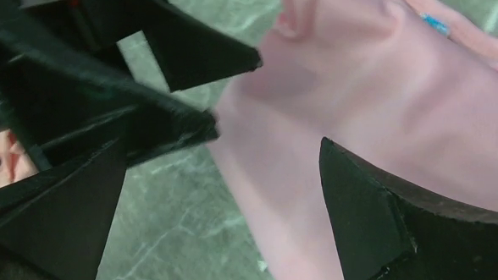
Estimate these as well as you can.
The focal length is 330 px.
- How far apart are the fingertips and the pink cloth seen at (x=357, y=73)?
(a) 14.5 cm
(b) 31.5 cm
- (a) 14.5 cm
